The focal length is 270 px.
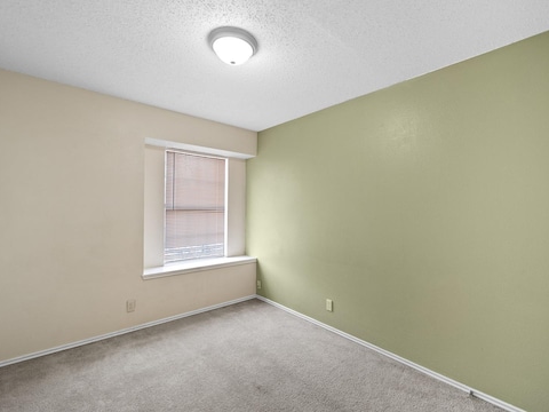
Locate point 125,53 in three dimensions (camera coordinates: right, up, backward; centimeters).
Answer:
(-111, 114, -208)

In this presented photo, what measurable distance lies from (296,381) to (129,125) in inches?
117

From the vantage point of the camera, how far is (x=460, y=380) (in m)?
2.01

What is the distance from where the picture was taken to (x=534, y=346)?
1698 millimetres

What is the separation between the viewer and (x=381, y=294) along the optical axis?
2.55 metres

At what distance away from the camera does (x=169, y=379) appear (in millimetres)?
2185

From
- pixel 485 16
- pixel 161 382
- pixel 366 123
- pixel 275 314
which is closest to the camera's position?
pixel 485 16

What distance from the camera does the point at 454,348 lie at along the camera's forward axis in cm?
205

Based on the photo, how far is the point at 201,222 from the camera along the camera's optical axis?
3.93m

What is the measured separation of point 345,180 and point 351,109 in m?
0.74

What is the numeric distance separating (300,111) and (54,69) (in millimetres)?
2321

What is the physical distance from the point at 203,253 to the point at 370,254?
2.37 m

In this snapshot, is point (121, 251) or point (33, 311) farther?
point (121, 251)

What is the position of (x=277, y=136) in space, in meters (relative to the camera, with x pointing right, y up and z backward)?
(0.05, 0.95, -3.76)

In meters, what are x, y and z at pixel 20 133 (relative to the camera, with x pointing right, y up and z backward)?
(-2.19, 0.63, -2.44)

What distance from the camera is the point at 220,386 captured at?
2.09 metres

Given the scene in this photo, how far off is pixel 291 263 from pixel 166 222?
1.70 m

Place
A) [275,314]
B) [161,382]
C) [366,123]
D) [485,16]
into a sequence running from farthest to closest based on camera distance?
[275,314], [366,123], [161,382], [485,16]

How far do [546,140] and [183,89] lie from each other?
2.90m

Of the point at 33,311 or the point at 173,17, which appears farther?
the point at 33,311

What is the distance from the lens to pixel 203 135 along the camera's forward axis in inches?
140

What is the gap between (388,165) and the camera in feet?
8.24

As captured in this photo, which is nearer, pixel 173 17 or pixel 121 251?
pixel 173 17
